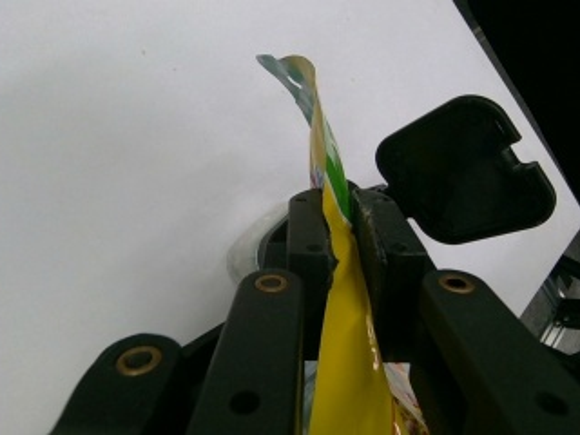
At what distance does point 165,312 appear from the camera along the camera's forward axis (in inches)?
9.89

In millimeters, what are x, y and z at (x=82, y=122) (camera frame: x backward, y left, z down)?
(-247, 129, -59)

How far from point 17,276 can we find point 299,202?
0.191 meters

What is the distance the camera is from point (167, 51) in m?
0.274

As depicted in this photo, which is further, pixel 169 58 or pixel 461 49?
pixel 461 49

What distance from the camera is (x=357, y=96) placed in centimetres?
33.4

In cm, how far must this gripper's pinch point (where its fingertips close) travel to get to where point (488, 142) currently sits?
10.5

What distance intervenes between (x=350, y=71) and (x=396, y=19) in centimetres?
8.2

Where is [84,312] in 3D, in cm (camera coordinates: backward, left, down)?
(-23.3, 12.1, 5.6)

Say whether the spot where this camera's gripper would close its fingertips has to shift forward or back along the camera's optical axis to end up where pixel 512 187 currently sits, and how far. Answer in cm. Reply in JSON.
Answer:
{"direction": "forward", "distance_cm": 6.7}

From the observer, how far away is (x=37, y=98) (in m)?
0.239

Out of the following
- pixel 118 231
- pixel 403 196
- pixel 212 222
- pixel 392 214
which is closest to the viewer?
pixel 392 214

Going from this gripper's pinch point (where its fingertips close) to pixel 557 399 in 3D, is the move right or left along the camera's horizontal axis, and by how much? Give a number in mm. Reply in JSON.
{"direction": "right", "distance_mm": 22}

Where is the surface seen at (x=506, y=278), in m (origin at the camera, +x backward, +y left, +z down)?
(-0.375, -0.210, 0.059)

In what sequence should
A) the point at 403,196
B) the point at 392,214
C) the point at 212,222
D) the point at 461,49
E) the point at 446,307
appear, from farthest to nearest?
the point at 461,49, the point at 212,222, the point at 403,196, the point at 392,214, the point at 446,307

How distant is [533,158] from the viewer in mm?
412

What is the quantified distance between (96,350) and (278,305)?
208 millimetres

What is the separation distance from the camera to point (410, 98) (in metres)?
0.357

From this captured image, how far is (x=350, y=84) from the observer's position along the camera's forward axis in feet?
1.092

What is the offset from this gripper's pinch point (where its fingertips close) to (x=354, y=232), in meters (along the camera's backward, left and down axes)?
(0.000, -0.006, 0.002)

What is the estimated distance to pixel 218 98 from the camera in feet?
0.933

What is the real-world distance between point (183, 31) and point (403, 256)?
26.5 cm

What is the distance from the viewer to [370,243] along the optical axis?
90mm

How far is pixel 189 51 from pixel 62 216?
0.141 meters

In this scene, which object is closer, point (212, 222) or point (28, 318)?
point (28, 318)
